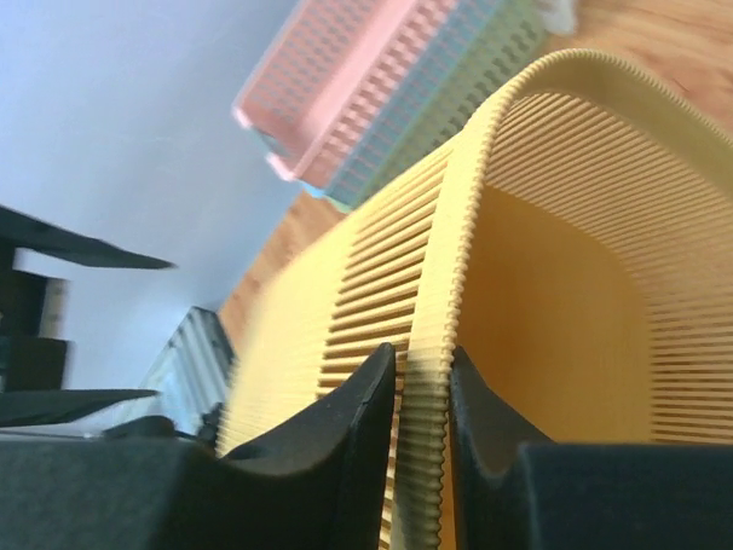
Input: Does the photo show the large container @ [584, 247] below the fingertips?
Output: No.
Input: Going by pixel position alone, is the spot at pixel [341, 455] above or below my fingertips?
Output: In the picture, the spot at pixel [341, 455] is below the fingertips.
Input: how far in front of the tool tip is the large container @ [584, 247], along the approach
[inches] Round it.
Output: Looks like 4 inches.
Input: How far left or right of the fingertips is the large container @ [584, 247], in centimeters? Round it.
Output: 8 centimeters to the right to line up with the large container @ [584, 247].
